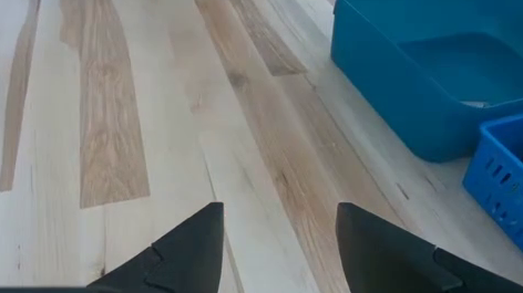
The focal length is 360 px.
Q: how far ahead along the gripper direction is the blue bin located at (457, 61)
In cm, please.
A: For the fingertips to be even with the blue bin located at (457, 61), the arm must advance 32.2cm.
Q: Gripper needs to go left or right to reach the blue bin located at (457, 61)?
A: The blue bin located at (457, 61) is positioned to the gripper's right.
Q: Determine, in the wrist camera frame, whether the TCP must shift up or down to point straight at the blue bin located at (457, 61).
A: Pointing the TCP at the blue bin located at (457, 61) means moving it in the image up.
